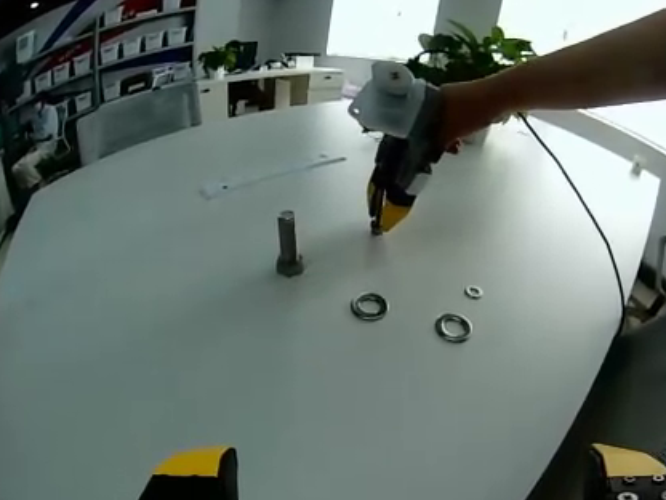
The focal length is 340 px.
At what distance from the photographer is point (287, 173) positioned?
1.982 feet

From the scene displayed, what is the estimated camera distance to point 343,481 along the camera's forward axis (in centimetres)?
17.9

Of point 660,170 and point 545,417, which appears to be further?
point 660,170

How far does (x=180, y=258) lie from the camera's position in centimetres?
38.7

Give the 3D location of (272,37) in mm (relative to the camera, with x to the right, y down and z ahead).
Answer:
(-1066, -3249, 4426)

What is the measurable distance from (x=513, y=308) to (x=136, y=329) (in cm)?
38.7

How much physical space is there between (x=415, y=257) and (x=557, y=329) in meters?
0.181

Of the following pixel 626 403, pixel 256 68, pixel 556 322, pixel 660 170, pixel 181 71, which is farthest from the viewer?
pixel 181 71

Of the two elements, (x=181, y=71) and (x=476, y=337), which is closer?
(x=476, y=337)

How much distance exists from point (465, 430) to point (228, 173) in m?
0.578

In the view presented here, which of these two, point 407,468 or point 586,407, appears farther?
point 586,407

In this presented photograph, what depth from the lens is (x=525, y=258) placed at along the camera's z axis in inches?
15.44

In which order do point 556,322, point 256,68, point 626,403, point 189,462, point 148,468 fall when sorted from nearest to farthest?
1. point 189,462
2. point 148,468
3. point 626,403
4. point 556,322
5. point 256,68

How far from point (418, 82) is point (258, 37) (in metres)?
5.144

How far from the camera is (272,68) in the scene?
3.284 meters

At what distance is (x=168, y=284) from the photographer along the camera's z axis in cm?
34.8

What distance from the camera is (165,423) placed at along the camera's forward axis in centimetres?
21.2

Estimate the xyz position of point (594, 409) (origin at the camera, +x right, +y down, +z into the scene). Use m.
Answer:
(0.233, 0.139, 0.213)

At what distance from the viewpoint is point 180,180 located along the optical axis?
0.609 metres

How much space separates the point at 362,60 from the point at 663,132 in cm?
300.2

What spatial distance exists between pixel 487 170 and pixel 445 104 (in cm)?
43.4

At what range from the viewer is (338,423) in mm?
216

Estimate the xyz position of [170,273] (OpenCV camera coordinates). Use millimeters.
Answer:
(-191, 20, 365)
